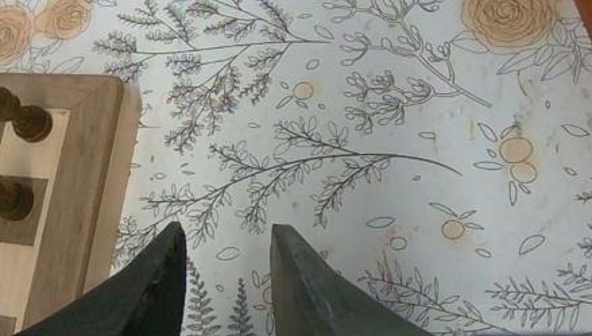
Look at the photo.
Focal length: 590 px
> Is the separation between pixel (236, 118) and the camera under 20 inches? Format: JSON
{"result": true}
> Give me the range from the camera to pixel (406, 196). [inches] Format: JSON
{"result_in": 9.9}
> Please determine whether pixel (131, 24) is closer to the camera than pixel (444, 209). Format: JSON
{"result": false}
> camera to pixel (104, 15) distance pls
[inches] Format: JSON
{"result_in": 11.9}
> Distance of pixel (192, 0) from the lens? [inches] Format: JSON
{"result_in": 11.7}
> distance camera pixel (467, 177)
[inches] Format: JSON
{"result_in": 9.9}
